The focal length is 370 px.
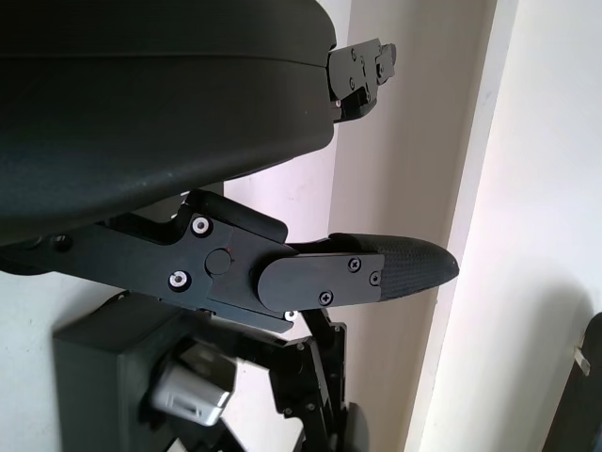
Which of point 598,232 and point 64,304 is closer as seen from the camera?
point 64,304

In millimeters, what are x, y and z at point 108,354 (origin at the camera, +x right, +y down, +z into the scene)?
(-77, 54, 147)

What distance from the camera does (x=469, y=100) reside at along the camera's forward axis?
0.36 m

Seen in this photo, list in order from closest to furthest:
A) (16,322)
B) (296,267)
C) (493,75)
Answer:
(296,267) < (16,322) < (493,75)

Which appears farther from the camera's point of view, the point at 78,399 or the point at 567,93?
the point at 567,93

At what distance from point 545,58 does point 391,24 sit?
0.15 metres

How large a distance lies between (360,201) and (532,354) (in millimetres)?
269

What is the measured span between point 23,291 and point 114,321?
1.53 inches

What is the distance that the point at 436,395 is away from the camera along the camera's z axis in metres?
0.44

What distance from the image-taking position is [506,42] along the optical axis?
0.33 metres

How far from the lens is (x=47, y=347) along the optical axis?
0.16m

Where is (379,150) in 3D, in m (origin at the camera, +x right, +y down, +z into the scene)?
(0.089, -0.080, 0.419)

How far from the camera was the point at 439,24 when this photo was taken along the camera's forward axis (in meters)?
0.36

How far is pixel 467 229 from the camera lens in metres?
0.37

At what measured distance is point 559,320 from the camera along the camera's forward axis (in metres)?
0.41

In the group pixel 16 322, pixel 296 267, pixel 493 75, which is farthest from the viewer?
pixel 493 75

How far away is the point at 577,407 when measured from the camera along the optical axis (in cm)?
40.0

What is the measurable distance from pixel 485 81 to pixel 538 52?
0.193 feet

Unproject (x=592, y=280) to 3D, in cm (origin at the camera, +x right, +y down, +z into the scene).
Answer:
(31.9, 6.6, 40.1)

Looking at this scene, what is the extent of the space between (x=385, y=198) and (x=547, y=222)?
17.1 centimetres

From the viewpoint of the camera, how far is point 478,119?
0.35 m

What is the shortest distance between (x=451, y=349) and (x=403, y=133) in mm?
255

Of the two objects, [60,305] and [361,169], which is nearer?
[60,305]
